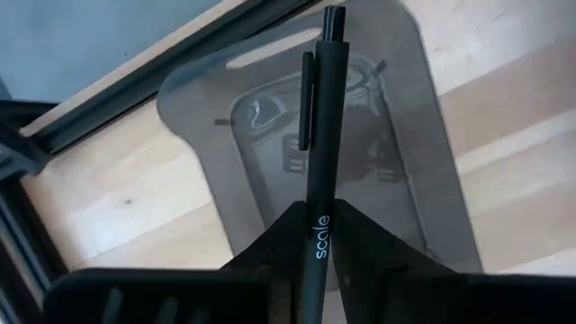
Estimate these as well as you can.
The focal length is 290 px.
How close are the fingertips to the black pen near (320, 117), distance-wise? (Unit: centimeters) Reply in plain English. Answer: Right now, the black pen near (320, 117) is 3.8 centimeters from the gripper tips.
